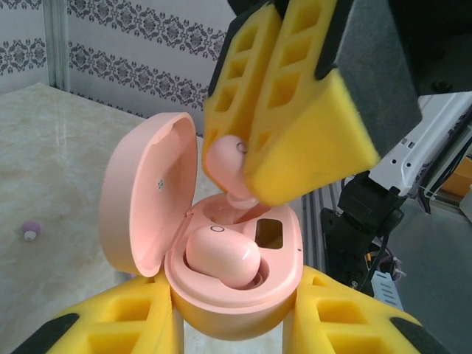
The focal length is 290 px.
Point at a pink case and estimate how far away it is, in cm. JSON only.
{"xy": [150, 217], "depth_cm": 8.7}
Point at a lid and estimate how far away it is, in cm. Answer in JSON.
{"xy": [148, 189], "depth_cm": 8.7}
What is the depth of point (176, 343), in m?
0.072
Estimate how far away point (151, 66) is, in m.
0.739
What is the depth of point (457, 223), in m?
0.702
